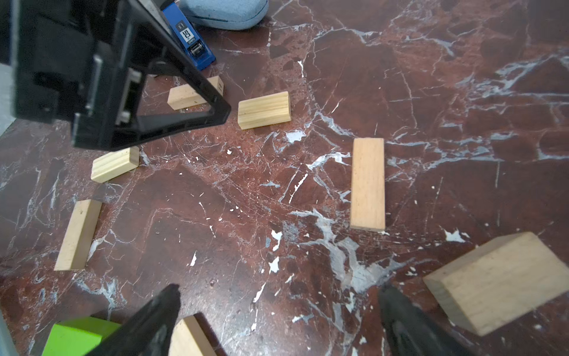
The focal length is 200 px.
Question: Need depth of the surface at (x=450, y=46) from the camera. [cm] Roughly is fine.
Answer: Approximately 21 cm

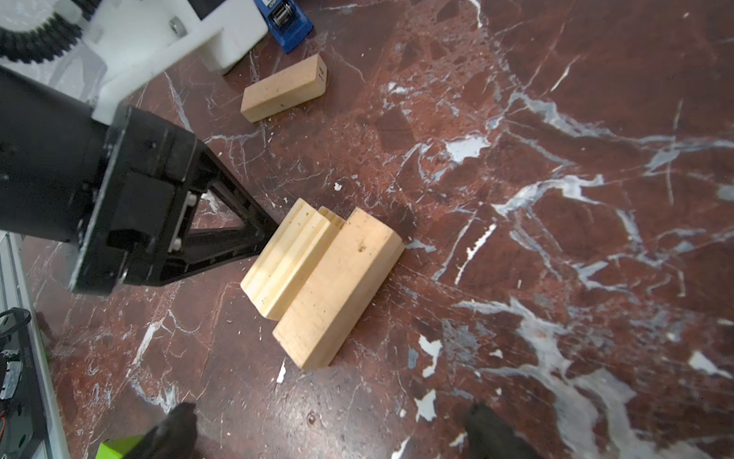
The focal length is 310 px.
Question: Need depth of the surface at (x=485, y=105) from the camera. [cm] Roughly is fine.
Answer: Approximately 18 cm

